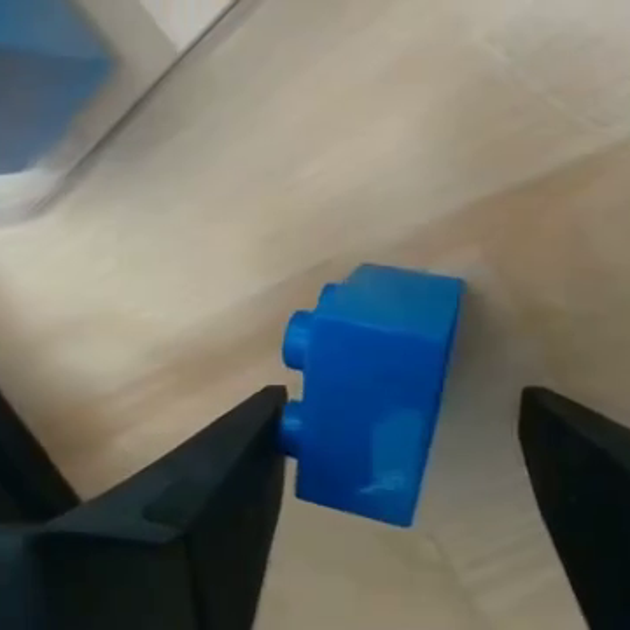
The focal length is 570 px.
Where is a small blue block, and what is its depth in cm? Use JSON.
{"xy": [380, 412], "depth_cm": 8.1}
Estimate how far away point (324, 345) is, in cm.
8.0
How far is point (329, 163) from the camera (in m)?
0.10
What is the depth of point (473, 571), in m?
0.12
